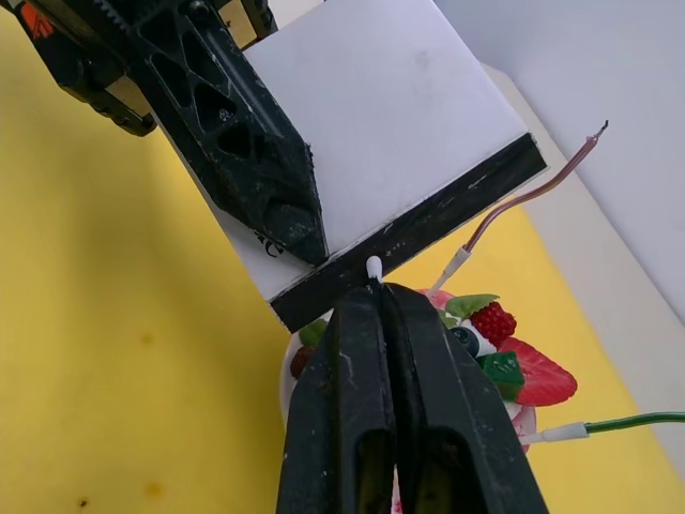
The distance between the lens and the spot at pixel (x=405, y=205) is 11.2 cm.
Of the spot at pixel (x=370, y=239) and the spot at pixel (x=54, y=195), the shallower in depth is the spot at pixel (x=370, y=239).
The spot at pixel (x=503, y=184) lies at roughly 11.4 cm from the camera.
The segment joining the spot at pixel (x=278, y=96) and the spot at pixel (x=54, y=195) has a length of 14.9 cm.
The camera sees the spot at pixel (x=8, y=431) at a depth of 14.1 cm.
